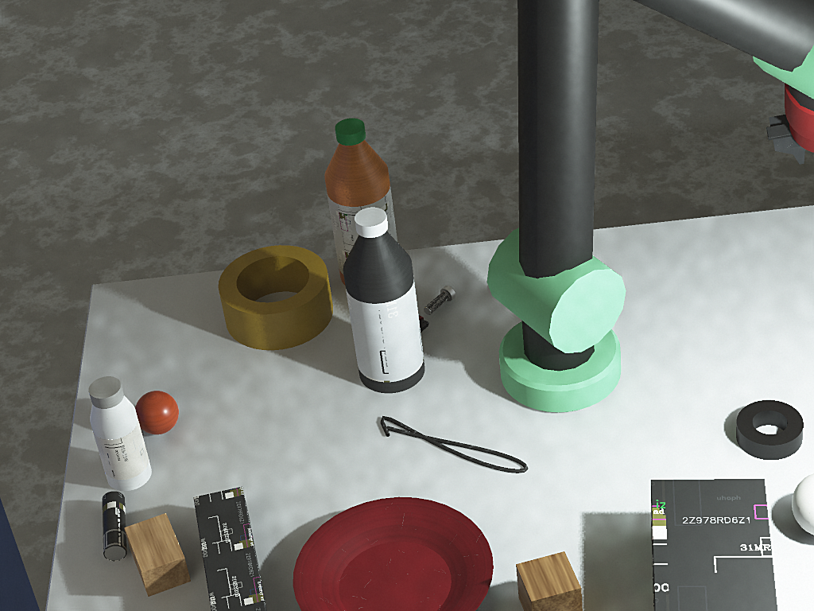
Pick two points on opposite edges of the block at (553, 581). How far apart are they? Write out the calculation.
Actual size ≈ 5.1 cm
Edge pixels: (517, 585), (577, 580)
Apparent size = √((577 - 517)² + (585 - 580)²) = 60 px
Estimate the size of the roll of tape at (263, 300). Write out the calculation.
Actual size ≈ 11.0 cm
Edge pixels: (223, 308), (329, 287)
Apparent size = √((329 - 223)² + (308 - 287)²) = 108 px
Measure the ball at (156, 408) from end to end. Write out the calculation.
Actual size ≈ 4.1 cm
Edge pixels: (152, 392), (163, 433)
Apparent size = √((163 - 152)² + (433 - 392)²) = 42 px
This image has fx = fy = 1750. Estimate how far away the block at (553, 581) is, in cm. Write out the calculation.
Depth = focal length · actual size / apparent size = 1750 · 5.1 / 60 = 148.8 cm
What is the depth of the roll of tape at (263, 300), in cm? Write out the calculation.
Depth = focal length · actual size / apparent size = 1750 · 11.0 / 108 = 178.2 cm
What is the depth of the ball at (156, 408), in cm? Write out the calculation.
Depth = focal length · actual size / apparent size = 1750 · 4.1 / 42 = 170.8 cm
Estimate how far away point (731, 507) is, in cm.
147.9
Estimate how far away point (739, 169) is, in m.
3.247
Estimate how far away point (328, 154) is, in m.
3.417
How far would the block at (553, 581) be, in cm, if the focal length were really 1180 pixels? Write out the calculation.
Depth = focal length · actual size / apparent size = 1180 · 5.1 / 60 = 100.3 cm
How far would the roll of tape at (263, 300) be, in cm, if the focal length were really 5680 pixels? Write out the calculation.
Depth = focal length · actual size / apparent size = 5680 · 11.0 / 108 = 578.5 cm
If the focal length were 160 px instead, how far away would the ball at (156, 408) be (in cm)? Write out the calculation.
Depth = focal length · actual size / apparent size = 160 · 4.1 / 42 = 15.6 cm
